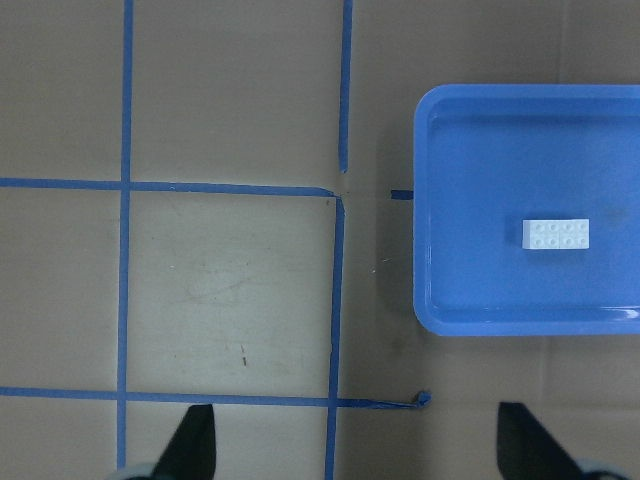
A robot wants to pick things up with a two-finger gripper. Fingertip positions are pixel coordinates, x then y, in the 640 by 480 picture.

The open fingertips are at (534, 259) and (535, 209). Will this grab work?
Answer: Yes

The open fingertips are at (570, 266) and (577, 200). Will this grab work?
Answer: Yes

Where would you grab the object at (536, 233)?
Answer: [[551, 257], [552, 211]]

